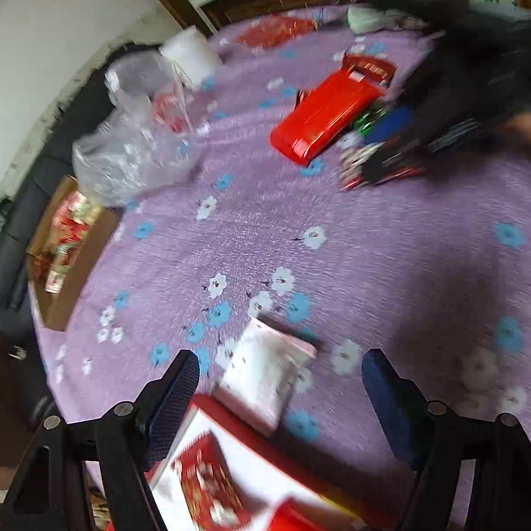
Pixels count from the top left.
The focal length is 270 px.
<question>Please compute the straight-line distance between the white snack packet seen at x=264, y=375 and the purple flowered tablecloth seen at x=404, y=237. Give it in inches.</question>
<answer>5.1</answer>
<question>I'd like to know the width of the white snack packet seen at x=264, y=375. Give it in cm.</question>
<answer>4.8</answer>
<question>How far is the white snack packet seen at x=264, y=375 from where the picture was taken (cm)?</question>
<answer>16.3</answer>
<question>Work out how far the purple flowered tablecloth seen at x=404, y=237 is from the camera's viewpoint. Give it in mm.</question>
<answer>172</answer>
